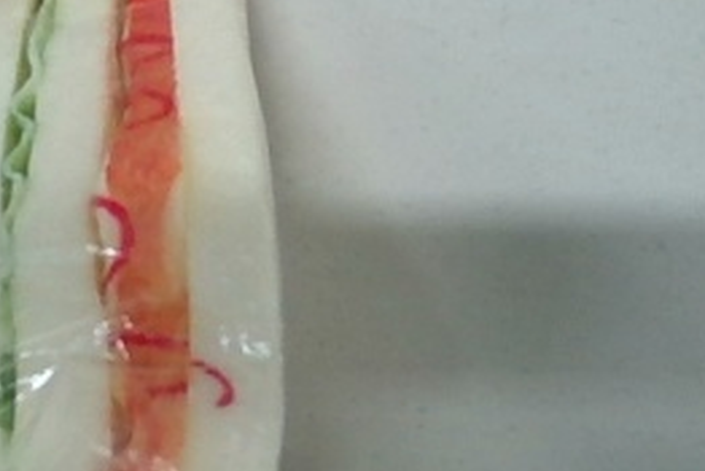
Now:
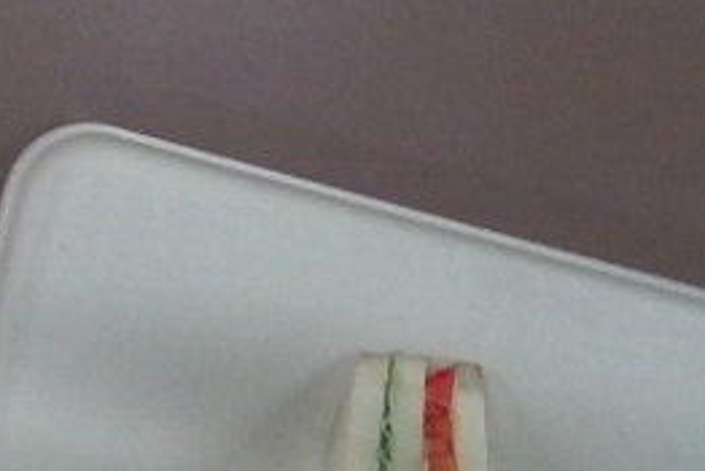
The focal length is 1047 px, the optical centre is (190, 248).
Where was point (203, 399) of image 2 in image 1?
out of view
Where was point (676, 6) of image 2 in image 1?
out of view
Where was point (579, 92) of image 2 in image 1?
out of view
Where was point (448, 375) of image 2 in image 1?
out of view
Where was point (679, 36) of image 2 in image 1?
out of view
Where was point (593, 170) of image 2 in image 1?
out of view
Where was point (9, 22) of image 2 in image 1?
out of view
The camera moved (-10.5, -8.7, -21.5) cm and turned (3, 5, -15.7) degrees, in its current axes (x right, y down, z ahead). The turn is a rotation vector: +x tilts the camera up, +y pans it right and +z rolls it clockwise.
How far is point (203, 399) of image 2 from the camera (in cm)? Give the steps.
In image 1: out of view, so can't triangulate
Depth ≈ 41.1 cm
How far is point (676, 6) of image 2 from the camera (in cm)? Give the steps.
In image 1: out of view, so can't triangulate
Depth ≈ 38.3 cm
